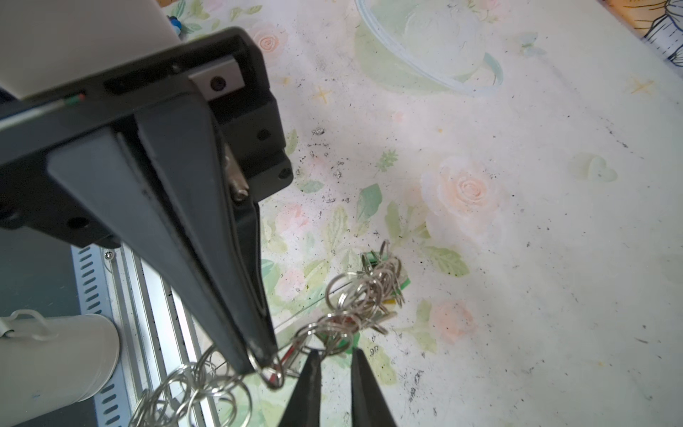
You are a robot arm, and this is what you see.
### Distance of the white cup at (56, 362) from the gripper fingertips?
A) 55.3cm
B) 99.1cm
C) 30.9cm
C) 30.9cm

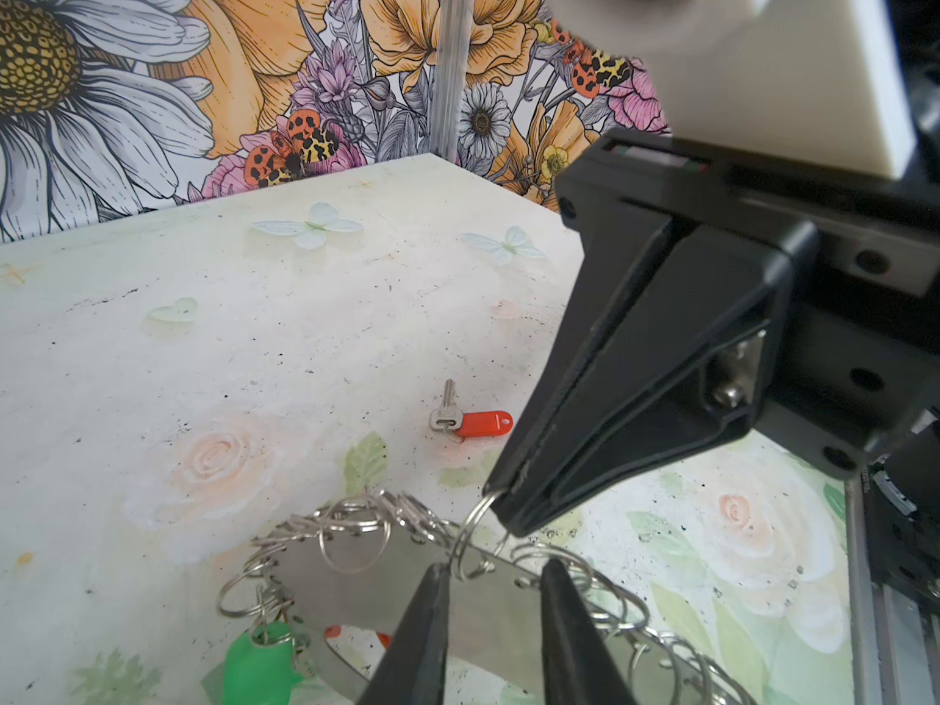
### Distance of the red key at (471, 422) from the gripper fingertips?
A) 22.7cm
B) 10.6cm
A) 22.7cm

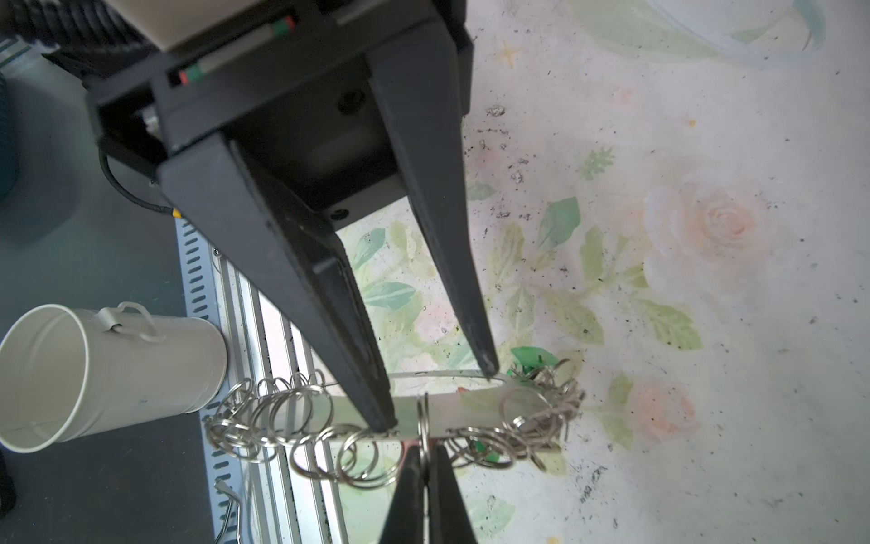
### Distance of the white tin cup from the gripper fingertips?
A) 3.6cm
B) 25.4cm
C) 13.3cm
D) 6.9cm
B) 25.4cm

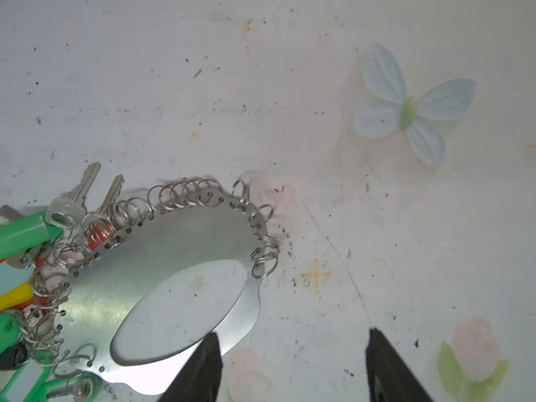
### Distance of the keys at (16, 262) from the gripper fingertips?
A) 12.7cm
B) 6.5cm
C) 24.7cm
C) 24.7cm

